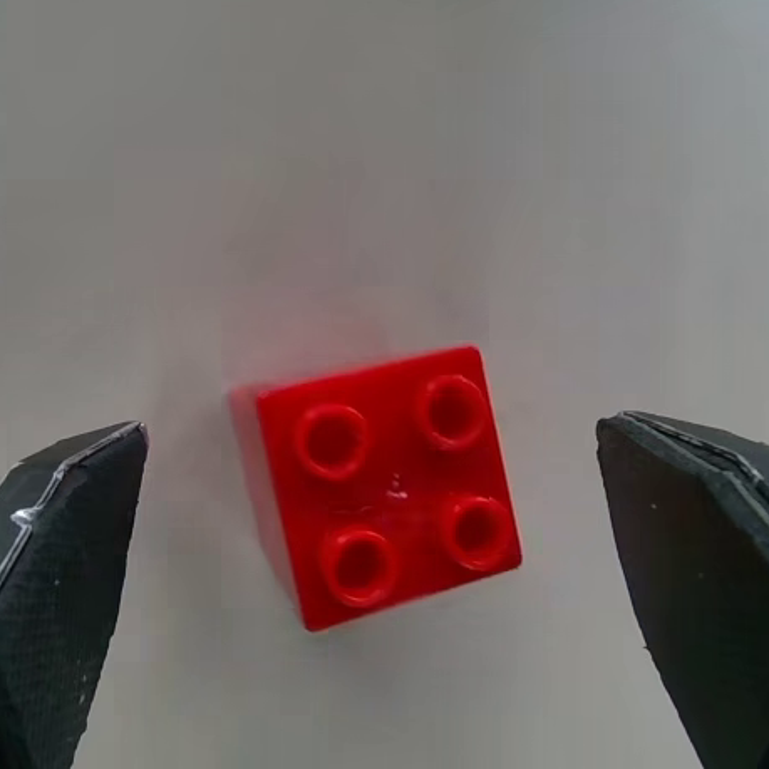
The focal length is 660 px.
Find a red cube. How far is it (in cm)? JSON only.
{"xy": [374, 463], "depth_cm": 9.5}
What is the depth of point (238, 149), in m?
0.119
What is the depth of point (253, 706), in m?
0.099
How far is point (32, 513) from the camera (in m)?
0.067
